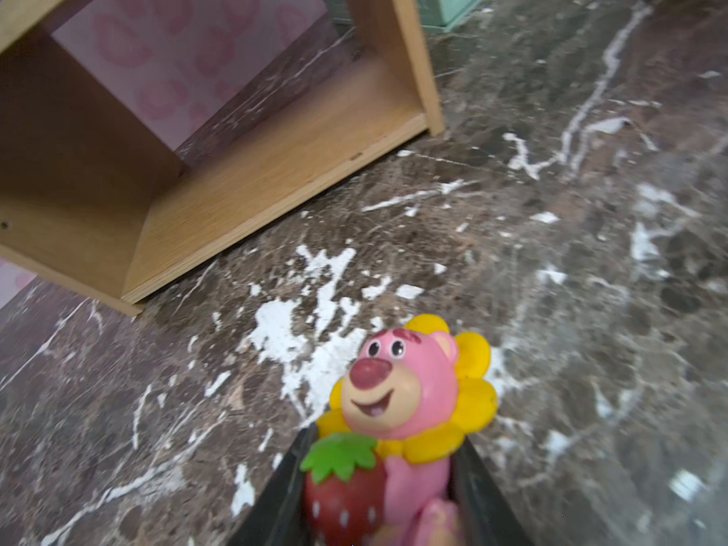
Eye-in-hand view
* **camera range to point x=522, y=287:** 15.2 cm.
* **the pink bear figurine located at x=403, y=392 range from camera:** 7.8 cm.
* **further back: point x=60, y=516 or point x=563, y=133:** Point x=60, y=516.
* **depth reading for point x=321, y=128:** 28.3 cm.
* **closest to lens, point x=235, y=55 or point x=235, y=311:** Point x=235, y=311.
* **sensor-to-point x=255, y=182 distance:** 28.6 cm.
